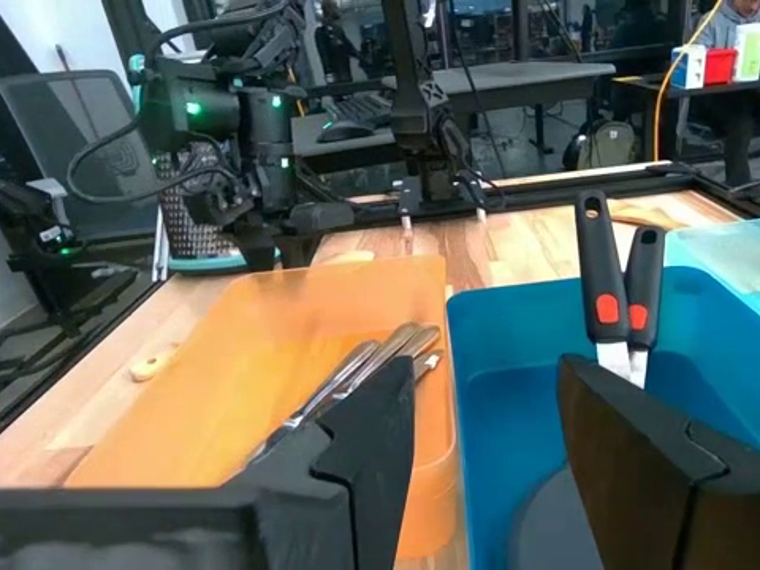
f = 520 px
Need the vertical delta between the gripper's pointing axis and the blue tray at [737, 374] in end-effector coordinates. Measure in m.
0.109 m down
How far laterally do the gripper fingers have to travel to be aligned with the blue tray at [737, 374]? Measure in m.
0.173 m right
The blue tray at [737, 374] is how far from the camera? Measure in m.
About 0.322 m
